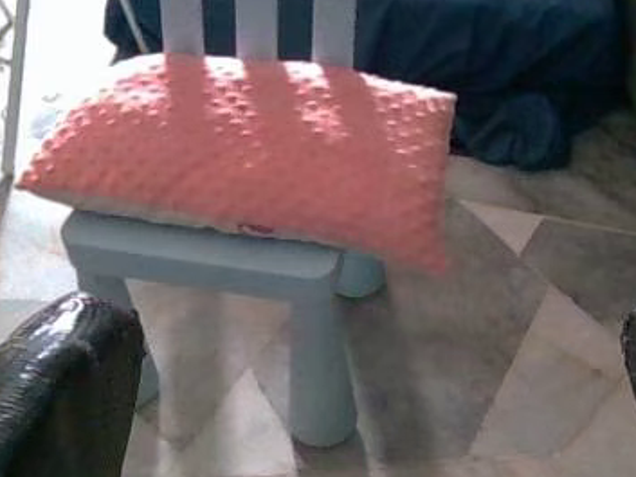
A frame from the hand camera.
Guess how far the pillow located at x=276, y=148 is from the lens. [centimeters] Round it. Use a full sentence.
From where the picture was taken, the pillow located at x=276, y=148 is about 70cm away.
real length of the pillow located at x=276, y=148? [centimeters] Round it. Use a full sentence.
The estimated length of the pillow located at x=276, y=148 is 38cm.
